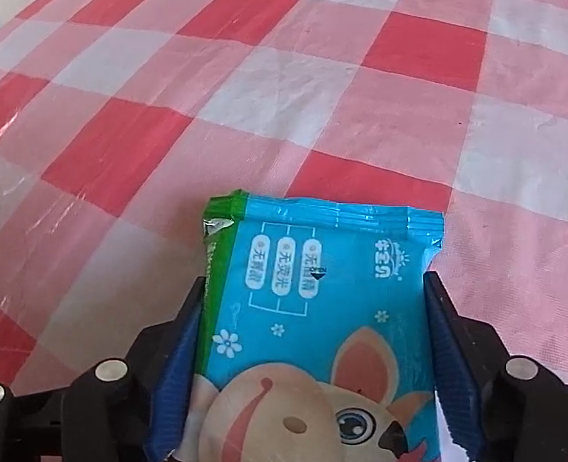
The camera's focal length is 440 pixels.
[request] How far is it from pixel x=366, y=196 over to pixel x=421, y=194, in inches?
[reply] 0.8 inches
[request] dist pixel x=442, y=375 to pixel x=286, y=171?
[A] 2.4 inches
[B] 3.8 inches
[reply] [B] 3.8 inches
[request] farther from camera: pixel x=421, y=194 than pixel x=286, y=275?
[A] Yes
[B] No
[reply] [A] Yes
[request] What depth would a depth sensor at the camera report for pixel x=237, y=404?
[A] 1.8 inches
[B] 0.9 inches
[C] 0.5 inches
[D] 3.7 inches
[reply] [D] 3.7 inches
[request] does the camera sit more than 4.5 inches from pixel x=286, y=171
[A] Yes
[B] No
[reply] [A] Yes
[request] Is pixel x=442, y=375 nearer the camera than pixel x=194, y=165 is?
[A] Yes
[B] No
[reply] [A] Yes
